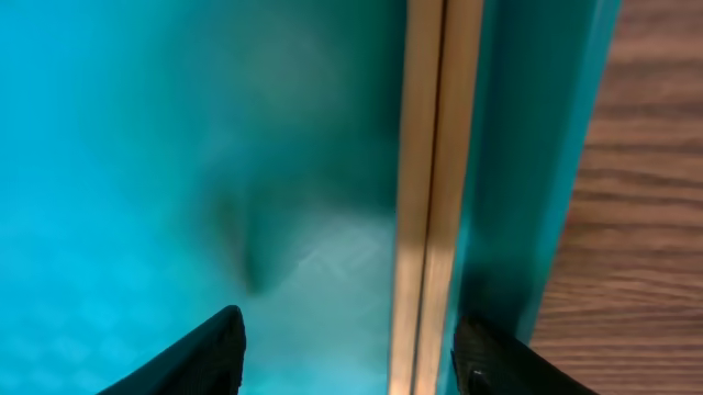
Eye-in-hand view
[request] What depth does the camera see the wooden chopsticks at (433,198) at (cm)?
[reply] 8.2 cm
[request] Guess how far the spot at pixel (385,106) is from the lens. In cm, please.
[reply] 7.6 cm
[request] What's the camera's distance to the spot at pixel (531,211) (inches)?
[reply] 3.3 in
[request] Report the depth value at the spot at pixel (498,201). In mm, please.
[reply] 83 mm
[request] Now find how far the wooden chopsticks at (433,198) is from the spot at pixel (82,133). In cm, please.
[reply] 8.3 cm
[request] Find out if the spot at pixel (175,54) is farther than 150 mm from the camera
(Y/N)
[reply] N
